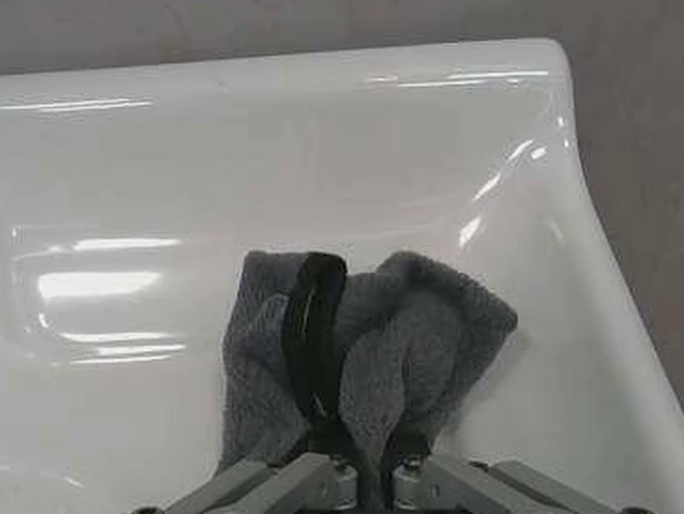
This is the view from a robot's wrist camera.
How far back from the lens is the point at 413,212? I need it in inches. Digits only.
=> 10.3
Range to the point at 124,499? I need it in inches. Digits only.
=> 8.6
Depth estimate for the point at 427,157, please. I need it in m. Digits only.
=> 0.257
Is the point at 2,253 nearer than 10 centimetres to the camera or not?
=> no
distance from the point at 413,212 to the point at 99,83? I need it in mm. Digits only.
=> 121
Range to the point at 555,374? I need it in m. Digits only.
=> 0.208
